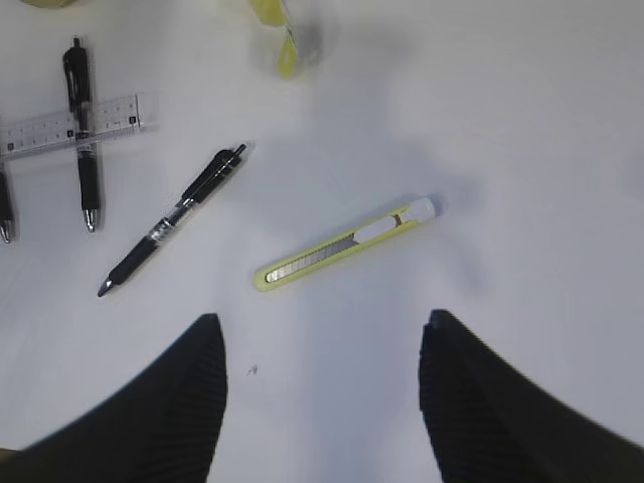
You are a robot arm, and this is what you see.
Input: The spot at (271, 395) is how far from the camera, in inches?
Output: 12.8 inches
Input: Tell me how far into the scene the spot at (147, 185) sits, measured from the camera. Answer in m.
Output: 0.358 meters
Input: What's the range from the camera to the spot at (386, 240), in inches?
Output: 12.5 inches
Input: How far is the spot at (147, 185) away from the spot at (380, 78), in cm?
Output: 18.1 centimeters
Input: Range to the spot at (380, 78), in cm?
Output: 33.0 centimeters
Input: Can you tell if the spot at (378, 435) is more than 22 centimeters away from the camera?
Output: yes
